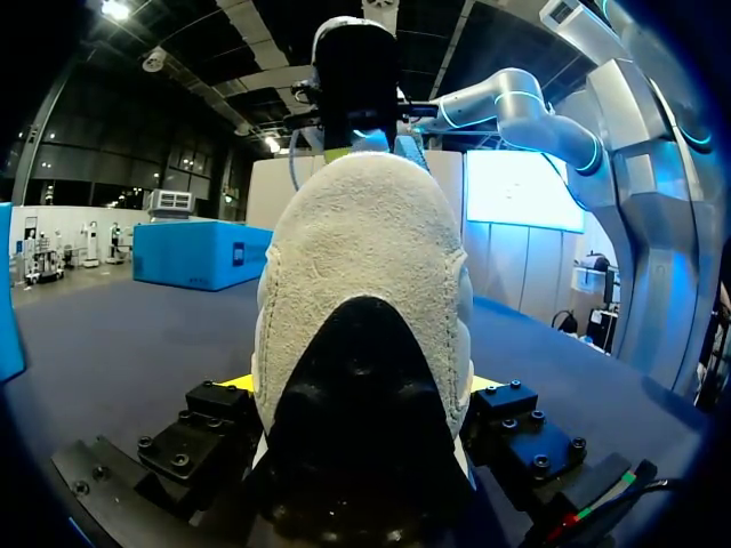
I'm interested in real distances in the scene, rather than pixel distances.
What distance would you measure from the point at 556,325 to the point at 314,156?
3.28 metres

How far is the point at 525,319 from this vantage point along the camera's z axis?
389 millimetres

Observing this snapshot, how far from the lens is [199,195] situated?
16.098 feet

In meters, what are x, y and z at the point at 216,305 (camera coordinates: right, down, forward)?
(-0.235, 0.041, 0.334)

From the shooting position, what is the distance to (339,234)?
65 millimetres

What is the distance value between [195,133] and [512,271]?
7218mm

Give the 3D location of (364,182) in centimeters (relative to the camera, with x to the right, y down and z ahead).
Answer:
(0.0, -2.9, 6.7)

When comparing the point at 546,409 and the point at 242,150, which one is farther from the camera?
the point at 242,150

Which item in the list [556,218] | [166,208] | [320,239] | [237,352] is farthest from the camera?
[166,208]

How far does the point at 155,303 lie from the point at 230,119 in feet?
21.83

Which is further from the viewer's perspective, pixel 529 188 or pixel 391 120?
pixel 529 188

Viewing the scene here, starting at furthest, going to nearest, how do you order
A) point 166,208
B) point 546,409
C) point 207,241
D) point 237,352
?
point 166,208 > point 207,241 > point 237,352 > point 546,409

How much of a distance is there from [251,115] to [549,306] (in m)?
7.10

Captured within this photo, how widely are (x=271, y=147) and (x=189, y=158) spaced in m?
2.38

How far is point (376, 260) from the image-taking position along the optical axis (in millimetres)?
62

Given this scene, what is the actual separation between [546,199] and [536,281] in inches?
38.02

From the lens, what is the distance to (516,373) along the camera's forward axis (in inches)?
7.39

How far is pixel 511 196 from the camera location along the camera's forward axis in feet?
5.28

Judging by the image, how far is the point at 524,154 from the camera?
1470 millimetres

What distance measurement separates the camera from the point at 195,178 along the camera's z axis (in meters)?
4.70

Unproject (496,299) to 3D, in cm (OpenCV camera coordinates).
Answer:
(133.2, 20.2, 216.2)

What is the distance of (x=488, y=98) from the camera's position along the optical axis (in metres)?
0.38

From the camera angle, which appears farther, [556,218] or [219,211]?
[219,211]
